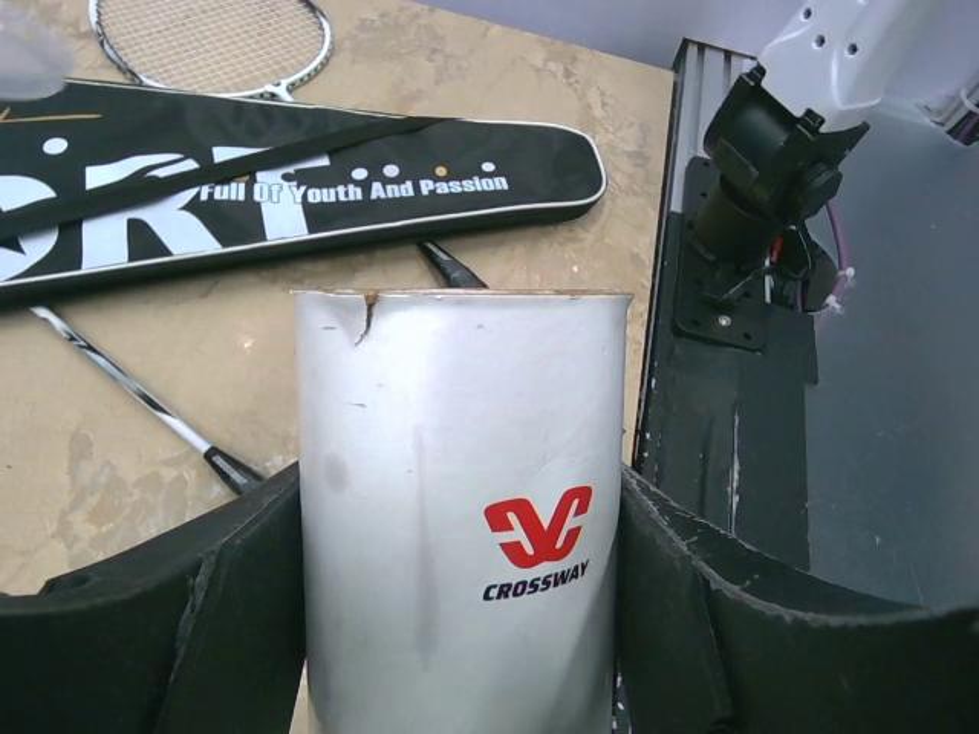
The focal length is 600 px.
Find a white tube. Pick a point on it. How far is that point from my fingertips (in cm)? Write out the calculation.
Where the fingertips would meet: at (466, 470), depth ≈ 14.8 cm
White tube: at (453, 404), depth ≈ 8.7 cm
Ahead = object depth − fingertip depth = 8.7 − 14.8 = -6.1 cm
Right of the fingertips ≈ 0.2 cm
Down from the fingertips ≈ -2.0 cm
Distance = √(ahead² + right² + down²) = √((-6.1)² + 0.2² + (-2.0)²) = 6.4 cm
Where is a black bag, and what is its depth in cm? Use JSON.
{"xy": [130, 182], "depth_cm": 41.9}
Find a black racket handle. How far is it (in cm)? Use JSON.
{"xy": [239, 477], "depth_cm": 33.5}
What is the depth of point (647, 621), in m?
0.099
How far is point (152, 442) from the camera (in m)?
0.357
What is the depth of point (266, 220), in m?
0.416
